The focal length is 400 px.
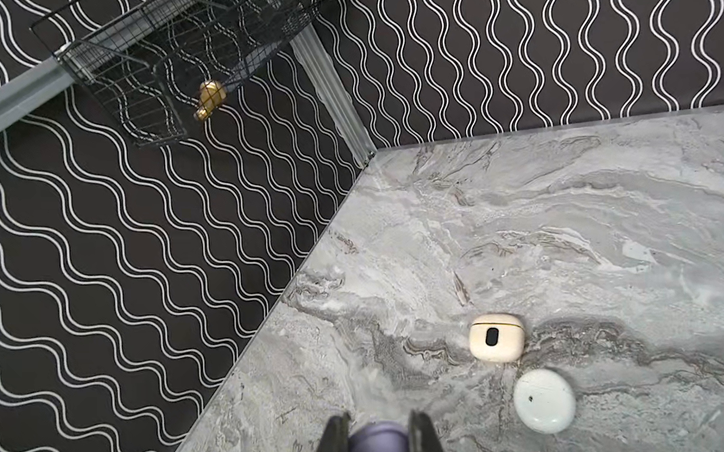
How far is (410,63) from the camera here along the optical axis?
2.257ft

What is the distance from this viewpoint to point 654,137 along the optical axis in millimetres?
484

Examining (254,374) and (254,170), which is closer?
(254,374)

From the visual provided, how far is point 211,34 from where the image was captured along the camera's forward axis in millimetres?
599

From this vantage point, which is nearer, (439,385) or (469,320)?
(439,385)

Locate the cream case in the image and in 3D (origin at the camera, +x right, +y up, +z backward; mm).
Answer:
(497,336), at (134, -101, -383)

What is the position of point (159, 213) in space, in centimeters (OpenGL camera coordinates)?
(-27.8, 1.7, -55.7)

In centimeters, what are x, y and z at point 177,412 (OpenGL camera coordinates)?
(-26.0, -24.8, -58.1)

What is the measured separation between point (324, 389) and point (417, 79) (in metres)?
0.509

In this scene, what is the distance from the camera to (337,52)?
0.753 metres

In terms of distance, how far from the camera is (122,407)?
526 mm

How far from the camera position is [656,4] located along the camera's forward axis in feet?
1.512

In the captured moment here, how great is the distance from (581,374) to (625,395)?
0.115ft

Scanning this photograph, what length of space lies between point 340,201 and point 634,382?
60.9cm

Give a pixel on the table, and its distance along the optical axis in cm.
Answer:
[690,235], 37.9 cm

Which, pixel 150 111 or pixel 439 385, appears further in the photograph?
pixel 150 111

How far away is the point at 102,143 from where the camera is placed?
0.503 meters

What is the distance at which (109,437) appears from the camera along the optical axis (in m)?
0.515

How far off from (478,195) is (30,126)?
0.556 meters
